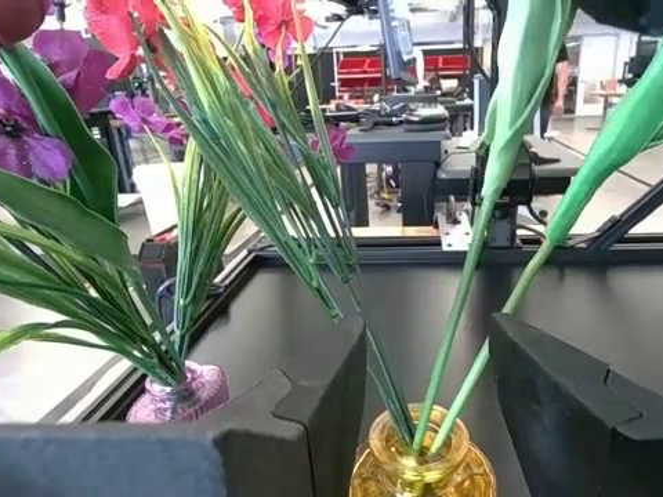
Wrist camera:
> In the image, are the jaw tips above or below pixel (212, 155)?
below
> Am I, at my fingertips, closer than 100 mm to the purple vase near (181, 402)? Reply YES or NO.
NO
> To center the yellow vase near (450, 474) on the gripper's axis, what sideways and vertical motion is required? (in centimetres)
1.6 right, 9.9 down
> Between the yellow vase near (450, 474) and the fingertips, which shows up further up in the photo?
the fingertips
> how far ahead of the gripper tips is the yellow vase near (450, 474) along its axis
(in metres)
0.050
